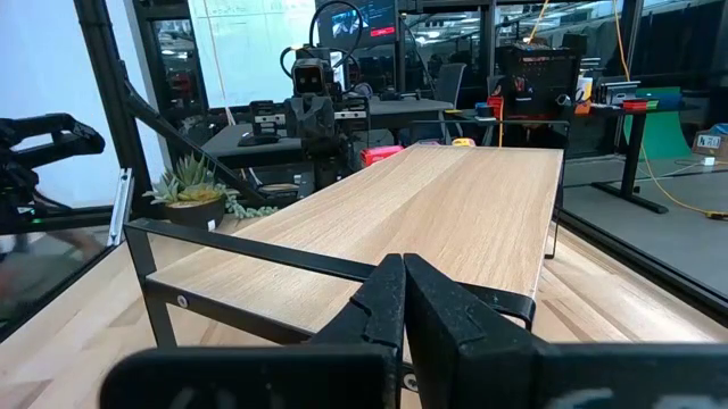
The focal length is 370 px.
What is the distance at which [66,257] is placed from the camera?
60.9 centimetres

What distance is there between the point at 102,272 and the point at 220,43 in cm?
310.2

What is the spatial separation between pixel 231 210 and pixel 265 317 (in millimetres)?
596

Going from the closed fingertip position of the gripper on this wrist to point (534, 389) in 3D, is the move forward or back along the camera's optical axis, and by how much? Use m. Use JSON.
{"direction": "back", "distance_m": 0.073}

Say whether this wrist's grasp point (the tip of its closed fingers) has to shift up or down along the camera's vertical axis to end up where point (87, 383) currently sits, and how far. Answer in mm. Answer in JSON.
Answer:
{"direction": "down", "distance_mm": 143}

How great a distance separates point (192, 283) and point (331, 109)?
0.402m

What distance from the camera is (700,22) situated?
11.621ft

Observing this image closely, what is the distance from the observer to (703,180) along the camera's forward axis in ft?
11.032

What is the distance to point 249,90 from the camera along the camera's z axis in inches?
128.38

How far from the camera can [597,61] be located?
2.448 meters

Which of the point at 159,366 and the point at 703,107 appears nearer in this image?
the point at 159,366

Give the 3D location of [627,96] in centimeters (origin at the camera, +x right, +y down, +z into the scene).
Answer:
(197.5, -84.0, 281.4)

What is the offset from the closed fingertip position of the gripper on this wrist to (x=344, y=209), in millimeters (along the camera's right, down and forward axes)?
(-32, -15, 188)

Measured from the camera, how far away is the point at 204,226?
0.639 metres

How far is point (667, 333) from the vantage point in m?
0.350

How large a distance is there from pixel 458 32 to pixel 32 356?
4.238m

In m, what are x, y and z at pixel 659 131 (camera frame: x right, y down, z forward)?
(2.881, -0.738, 3.649)

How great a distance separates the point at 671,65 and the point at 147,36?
4.921m

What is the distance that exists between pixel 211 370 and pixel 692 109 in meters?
5.075

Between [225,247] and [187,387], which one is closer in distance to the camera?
[187,387]

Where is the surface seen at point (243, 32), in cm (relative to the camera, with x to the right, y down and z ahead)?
(-106.9, -146.0, 309.8)

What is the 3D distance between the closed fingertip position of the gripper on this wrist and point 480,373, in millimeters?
60

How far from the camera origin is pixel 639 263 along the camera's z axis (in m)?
0.449

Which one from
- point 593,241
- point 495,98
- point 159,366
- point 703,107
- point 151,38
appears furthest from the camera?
point 703,107

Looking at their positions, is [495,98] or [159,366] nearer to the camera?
[159,366]

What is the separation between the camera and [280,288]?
0.190 m

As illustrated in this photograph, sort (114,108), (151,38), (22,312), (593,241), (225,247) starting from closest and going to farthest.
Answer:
(225,247), (22,312), (593,241), (114,108), (151,38)
